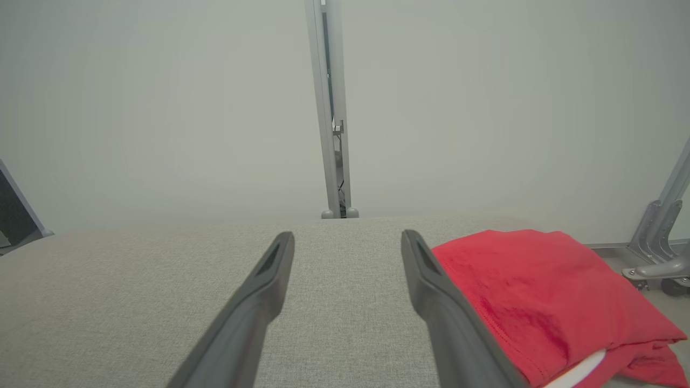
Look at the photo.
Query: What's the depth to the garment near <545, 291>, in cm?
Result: 24.9 centimetres
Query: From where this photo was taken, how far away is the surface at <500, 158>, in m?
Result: 0.744 metres
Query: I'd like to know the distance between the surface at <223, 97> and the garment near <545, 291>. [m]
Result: 0.777 metres
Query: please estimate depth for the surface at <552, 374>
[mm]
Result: 199 millimetres
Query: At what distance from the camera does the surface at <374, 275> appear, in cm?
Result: 35.6 centimetres
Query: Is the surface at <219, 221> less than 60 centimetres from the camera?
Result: no
